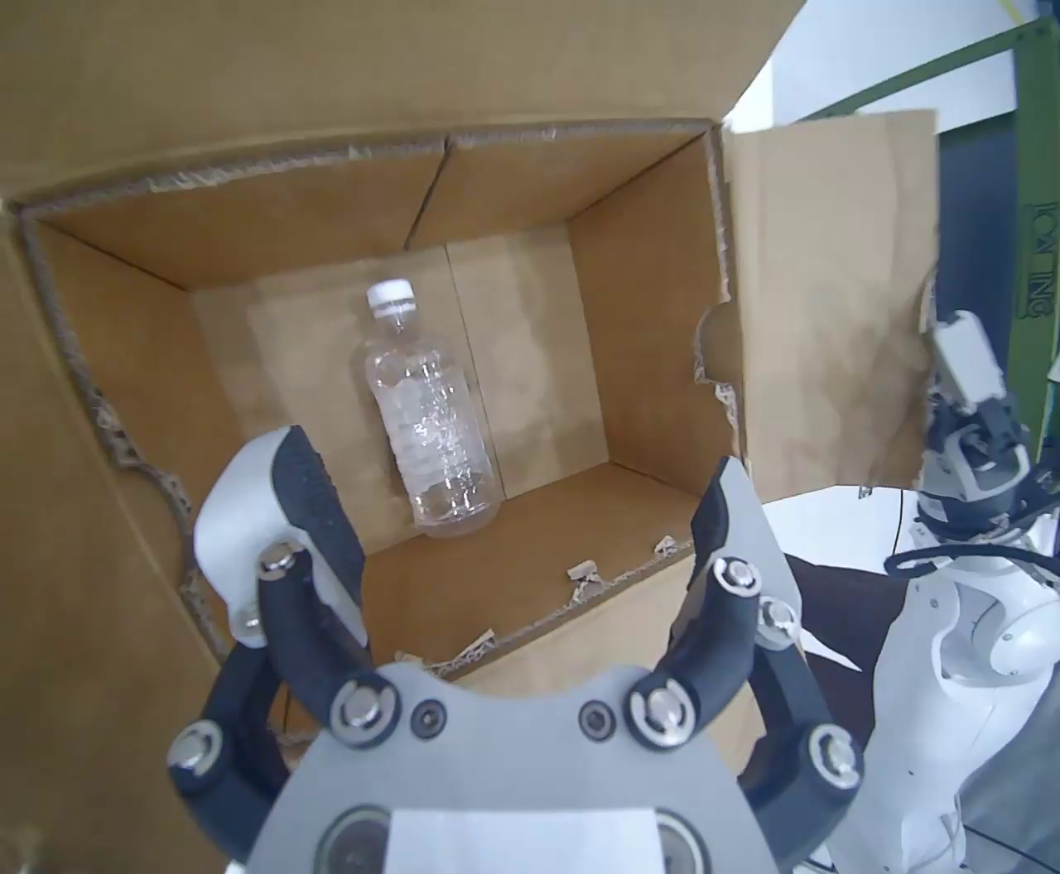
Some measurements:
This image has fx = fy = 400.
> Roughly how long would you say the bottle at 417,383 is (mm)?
193 mm
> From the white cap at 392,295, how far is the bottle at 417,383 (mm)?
62 mm
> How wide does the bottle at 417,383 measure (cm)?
6.5 cm
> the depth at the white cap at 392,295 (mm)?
254 mm
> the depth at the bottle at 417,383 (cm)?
28.7 cm
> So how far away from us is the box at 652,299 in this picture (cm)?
28.3 cm
